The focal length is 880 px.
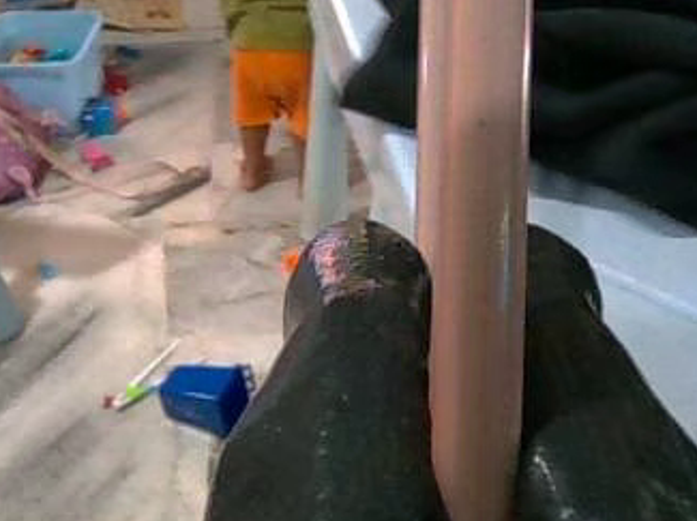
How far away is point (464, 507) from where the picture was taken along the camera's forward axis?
6.2cm

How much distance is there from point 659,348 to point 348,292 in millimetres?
156

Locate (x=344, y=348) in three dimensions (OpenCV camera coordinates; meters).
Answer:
(0.000, 0.007, 0.070)

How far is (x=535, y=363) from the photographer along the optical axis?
0.227 feet

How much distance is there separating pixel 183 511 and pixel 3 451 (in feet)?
0.801

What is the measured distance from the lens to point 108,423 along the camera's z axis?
1.127 meters

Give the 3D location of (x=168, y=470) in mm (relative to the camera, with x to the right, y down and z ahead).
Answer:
(-218, 254, 1076)

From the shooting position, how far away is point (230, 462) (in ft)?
0.215

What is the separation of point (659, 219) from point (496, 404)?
0.215 m

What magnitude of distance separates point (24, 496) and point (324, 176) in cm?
62.4

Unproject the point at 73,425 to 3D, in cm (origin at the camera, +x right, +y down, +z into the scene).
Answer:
(-34.6, 20.8, 112.3)

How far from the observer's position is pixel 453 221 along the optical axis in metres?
0.065

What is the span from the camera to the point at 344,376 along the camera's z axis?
66mm

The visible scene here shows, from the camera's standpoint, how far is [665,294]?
0.752 feet

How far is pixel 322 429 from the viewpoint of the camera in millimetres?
62

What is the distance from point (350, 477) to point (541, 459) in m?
0.014

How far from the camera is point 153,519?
1.026 meters
